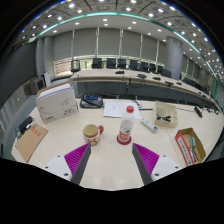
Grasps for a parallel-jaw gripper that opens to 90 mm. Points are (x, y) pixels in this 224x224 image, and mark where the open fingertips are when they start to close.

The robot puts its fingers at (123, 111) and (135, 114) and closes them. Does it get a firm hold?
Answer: Yes

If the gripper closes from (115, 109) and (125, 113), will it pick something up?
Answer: No

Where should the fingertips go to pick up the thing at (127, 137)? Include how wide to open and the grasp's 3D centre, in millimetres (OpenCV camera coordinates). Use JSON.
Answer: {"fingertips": [[123, 112], [134, 114]], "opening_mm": 50, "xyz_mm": [73, 9, 376]}

